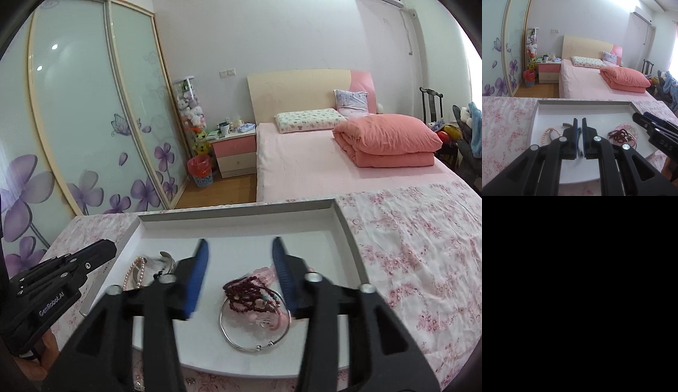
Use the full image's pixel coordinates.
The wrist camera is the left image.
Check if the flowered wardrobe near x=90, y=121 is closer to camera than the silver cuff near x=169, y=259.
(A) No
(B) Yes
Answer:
(A)
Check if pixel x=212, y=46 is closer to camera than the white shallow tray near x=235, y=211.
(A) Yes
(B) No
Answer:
(B)
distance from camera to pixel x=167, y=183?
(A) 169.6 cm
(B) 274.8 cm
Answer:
(A)
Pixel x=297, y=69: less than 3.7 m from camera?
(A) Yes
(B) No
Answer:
(A)
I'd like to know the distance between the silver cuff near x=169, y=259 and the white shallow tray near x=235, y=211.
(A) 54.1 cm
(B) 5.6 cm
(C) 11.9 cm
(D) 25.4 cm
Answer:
(C)
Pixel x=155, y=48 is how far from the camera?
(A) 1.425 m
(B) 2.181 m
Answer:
(A)
